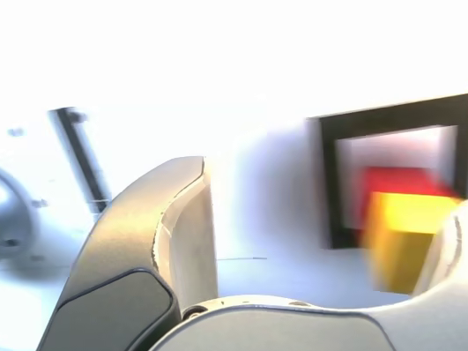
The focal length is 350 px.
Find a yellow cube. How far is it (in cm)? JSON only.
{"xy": [403, 223], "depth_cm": 16.8}
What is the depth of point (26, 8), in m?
0.234
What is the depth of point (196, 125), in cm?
24.6
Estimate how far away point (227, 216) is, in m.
0.276
